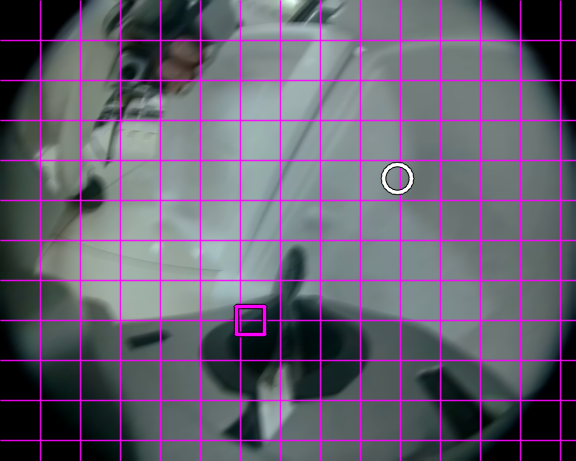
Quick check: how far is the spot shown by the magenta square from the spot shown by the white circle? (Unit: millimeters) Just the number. 190
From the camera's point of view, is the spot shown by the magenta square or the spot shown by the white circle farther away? spot shown by the white circle
